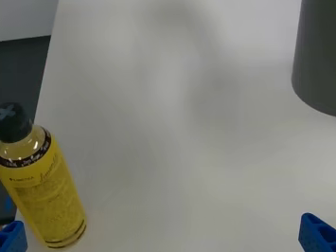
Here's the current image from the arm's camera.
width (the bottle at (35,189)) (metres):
0.061
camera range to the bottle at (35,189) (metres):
0.356
